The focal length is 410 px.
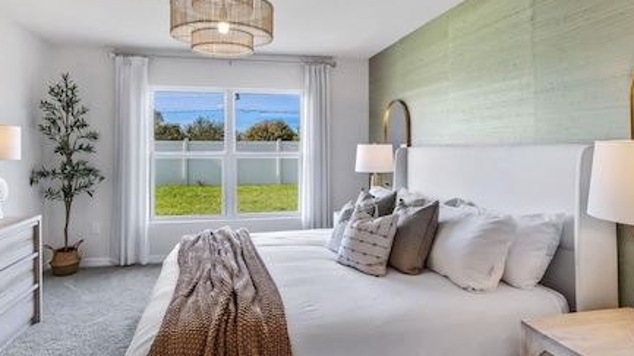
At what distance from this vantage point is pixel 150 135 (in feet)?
16.1

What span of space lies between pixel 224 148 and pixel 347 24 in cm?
217

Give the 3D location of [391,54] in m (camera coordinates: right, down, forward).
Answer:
(0.84, -1.37, 4.73)

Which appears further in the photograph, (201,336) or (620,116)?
(620,116)

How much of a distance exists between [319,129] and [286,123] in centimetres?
49

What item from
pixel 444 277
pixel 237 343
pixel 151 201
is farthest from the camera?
pixel 151 201

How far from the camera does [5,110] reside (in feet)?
12.2

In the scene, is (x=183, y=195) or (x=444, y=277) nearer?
(x=444, y=277)

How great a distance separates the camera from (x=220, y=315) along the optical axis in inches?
62.7

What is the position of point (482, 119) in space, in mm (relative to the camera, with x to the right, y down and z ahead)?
(1248, -435, 3155)

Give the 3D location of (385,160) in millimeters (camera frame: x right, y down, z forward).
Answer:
(689, -167, 4153)

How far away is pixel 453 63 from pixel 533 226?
72.9 inches

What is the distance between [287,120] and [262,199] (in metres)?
1.07

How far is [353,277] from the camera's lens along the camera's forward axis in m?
2.19

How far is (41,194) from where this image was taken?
447cm

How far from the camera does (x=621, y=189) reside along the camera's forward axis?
4.67ft

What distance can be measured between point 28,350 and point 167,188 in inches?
104

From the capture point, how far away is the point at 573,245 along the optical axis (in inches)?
80.5

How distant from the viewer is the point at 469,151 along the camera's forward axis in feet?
9.99

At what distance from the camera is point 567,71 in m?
2.40

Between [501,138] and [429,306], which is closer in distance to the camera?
[429,306]

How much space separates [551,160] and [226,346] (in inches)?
77.0

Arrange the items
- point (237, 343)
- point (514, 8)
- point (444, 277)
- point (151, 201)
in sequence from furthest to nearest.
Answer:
point (151, 201)
point (514, 8)
point (444, 277)
point (237, 343)
